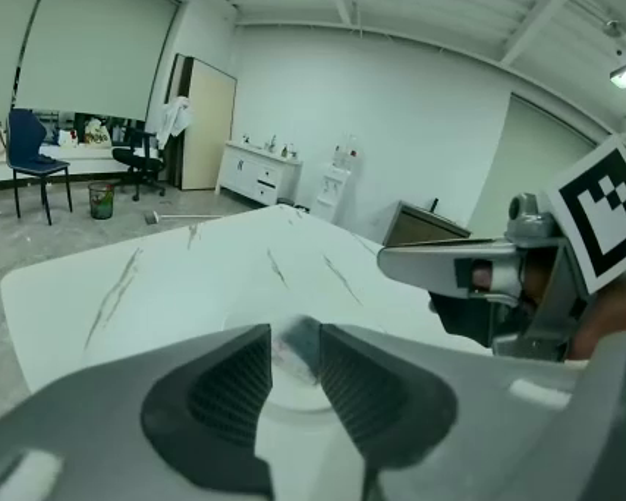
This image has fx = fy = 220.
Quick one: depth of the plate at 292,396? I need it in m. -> 0.19
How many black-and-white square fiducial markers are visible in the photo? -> There is one such marker visible.
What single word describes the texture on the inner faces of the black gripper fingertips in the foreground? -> Ribbed
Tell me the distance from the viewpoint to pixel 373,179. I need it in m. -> 2.61
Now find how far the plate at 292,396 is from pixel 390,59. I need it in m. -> 3.21
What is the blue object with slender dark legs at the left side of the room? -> A chair
